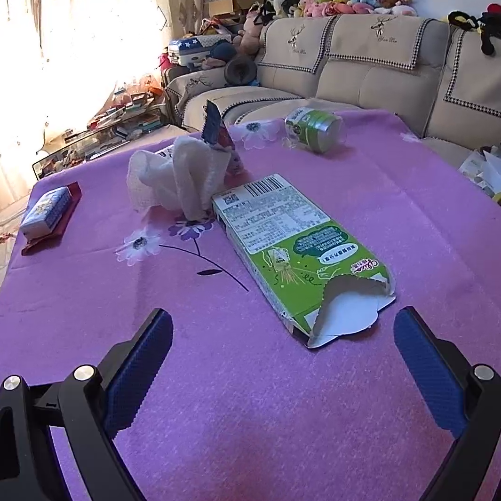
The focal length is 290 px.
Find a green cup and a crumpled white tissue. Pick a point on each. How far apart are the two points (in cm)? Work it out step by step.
Green cup: at (313, 127), depth ≈ 35.1 cm
Crumpled white tissue: at (179, 179), depth ≈ 25.4 cm
Offset across the image ≈ 16.1 cm
Depth offset = 35.1 - 25.4 = 9.7 cm
Distance = √(offset across the image² + depth offset²) = √(16.1² + 9.7²) = 18.8 cm
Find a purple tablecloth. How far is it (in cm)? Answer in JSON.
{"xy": [235, 419], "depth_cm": 14.0}
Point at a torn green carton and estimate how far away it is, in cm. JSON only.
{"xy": [297, 250], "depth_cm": 21.1}
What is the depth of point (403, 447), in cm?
11.7
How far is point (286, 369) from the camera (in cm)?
16.4
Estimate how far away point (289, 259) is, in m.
0.204
